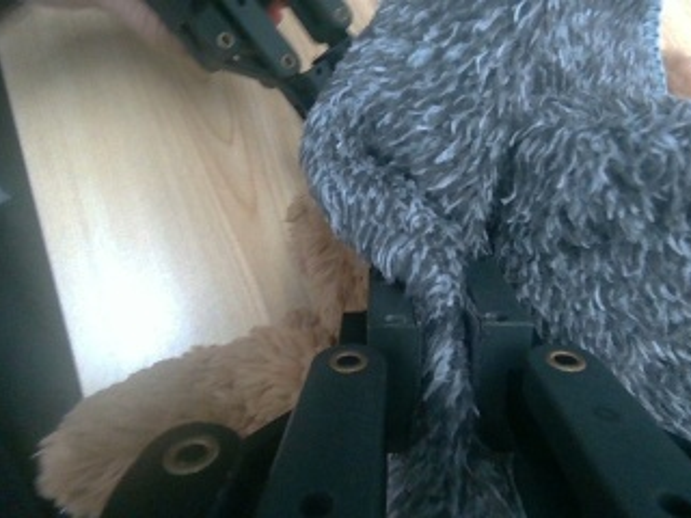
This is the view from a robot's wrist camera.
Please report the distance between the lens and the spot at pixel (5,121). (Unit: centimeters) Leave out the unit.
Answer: 26.8
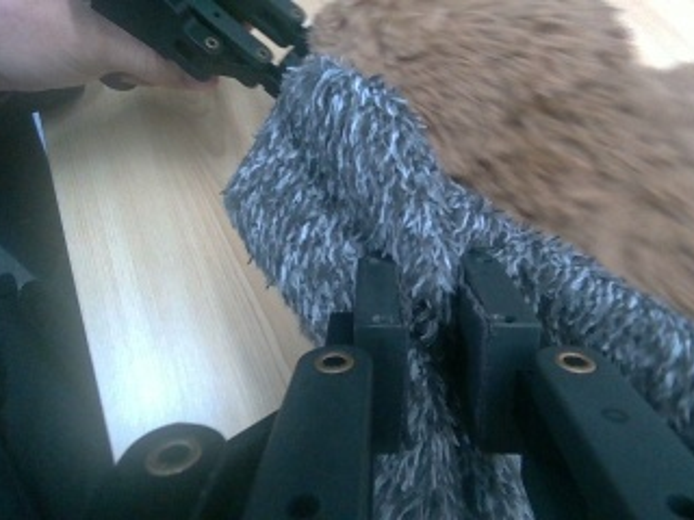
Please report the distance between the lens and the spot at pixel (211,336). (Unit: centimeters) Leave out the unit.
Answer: 24.1
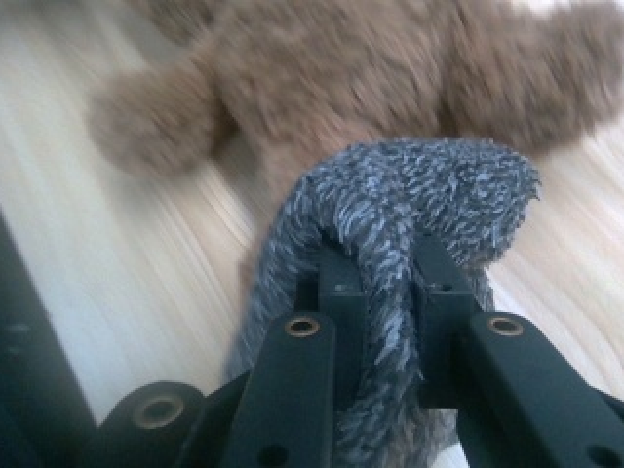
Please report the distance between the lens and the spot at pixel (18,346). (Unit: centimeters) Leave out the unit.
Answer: 23.7
